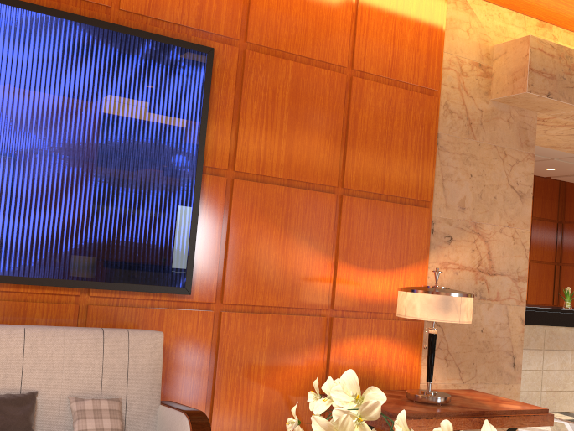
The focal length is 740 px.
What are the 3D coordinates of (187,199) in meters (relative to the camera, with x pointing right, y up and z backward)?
(-0.57, 0.09, -4.28)

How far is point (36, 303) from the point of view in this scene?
3.90 meters

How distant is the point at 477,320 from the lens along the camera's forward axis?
18.1ft

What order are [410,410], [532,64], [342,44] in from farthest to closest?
1. [532,64]
2. [342,44]
3. [410,410]

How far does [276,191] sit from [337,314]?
0.92 metres

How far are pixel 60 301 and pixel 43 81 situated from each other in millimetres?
1163

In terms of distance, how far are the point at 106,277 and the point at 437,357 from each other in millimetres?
2523

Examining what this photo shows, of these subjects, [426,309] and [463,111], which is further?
[463,111]

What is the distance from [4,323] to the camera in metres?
3.81

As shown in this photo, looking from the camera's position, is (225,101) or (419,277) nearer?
(225,101)

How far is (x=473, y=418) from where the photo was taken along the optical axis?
13.9ft

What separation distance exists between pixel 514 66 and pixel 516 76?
0.28 ft

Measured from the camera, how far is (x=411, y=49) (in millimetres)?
5198

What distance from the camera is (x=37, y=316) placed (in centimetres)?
390

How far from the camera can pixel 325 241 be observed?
4.81 m

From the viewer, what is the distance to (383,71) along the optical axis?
507 cm

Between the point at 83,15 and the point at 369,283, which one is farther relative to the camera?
the point at 369,283

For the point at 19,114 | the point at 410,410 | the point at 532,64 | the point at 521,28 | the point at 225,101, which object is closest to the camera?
the point at 19,114

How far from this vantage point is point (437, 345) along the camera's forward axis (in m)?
5.33

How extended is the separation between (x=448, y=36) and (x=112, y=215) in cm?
287

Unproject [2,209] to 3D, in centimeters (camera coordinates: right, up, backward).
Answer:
(-144, 3, -377)

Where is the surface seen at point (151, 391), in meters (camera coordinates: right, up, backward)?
(-0.71, -0.92, -3.88)

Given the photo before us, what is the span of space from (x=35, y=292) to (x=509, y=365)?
3.59m
